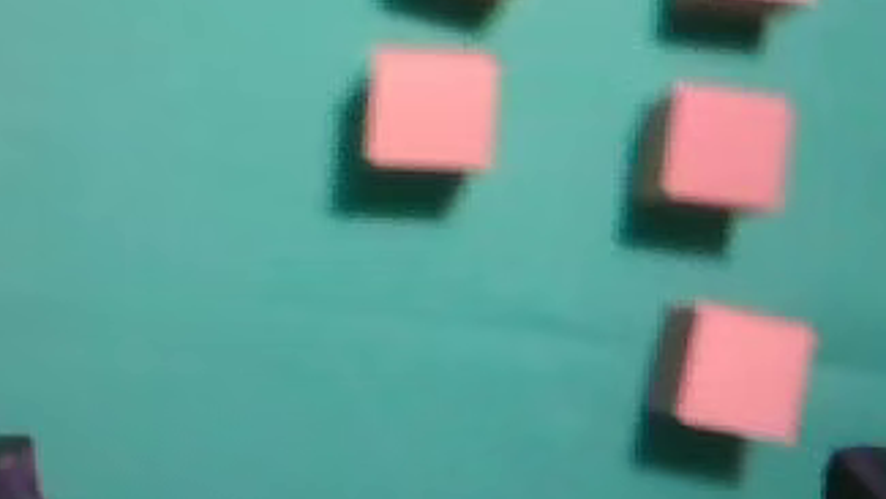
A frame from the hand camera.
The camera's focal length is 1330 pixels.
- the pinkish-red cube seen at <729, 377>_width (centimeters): 3.5
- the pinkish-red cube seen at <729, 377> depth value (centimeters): 33.0
